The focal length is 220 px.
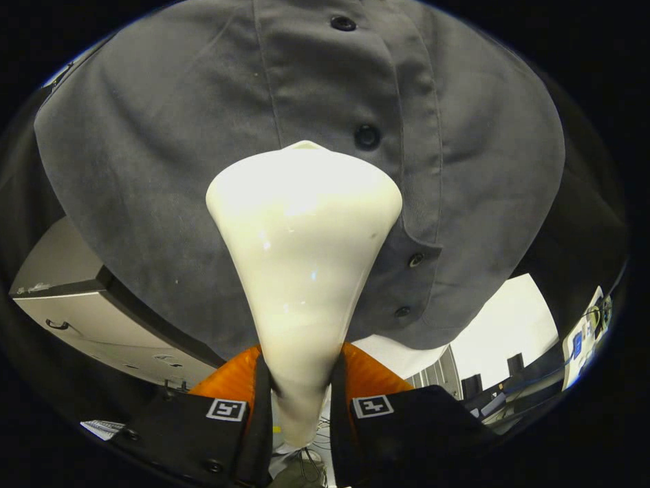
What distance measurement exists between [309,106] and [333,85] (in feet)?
0.073

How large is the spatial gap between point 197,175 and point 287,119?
7.0cm

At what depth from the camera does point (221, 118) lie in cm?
10.1

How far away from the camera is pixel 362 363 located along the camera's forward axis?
0.363ft

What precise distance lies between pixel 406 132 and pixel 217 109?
0.122 metres

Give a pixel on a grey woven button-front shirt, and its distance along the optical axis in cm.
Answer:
(164, 146), 10.0 cm

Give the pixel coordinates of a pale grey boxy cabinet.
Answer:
(80, 298)

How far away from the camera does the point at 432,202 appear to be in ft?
0.522

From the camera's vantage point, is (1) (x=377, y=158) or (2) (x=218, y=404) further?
(1) (x=377, y=158)

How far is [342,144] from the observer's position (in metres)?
0.124

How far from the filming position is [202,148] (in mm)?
109

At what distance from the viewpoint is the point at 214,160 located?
11.5cm

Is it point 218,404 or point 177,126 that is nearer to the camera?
point 218,404

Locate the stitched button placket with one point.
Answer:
(397, 98)

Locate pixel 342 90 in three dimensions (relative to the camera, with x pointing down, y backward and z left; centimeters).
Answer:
(-10.5, -10.1, -1.4)

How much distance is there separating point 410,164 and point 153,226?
0.193 m

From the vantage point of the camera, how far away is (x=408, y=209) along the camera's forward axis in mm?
159

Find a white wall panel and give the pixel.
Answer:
(507, 326)

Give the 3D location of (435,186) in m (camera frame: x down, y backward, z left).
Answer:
(-0.051, -0.152, -0.088)

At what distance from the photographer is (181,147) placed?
0.103 meters

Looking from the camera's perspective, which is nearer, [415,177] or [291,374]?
[291,374]
